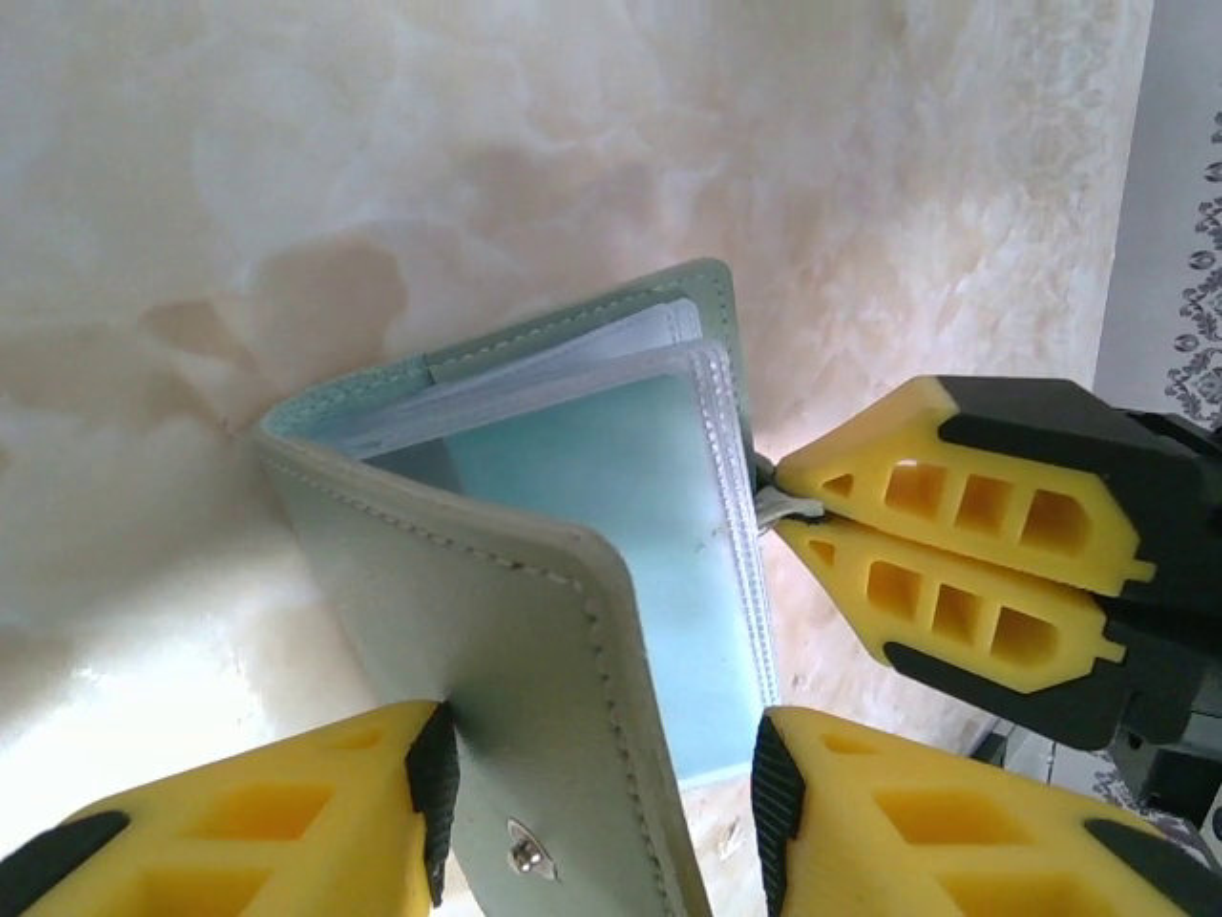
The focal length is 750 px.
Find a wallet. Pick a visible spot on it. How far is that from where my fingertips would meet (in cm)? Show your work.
Where the fingertips would meet: at (604, 739), depth ≈ 9.4 cm
Wallet: at (625, 669), depth ≈ 6.9 cm
Forward = object depth - fingertip depth = 6.9 - 9.4 = -2.5 cm
Right of the fingertips ≈ 0.2 cm
Down from the fingertips ≈ -1.5 cm
Distance = sqrt(forward^2 + right^2 + down^2) = sqrt((-2.5)^2 + 0.2^2 + (-1.5)^2) = 2.9 cm
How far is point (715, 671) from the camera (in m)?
0.133
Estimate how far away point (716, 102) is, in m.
0.177
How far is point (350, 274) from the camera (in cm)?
11.9
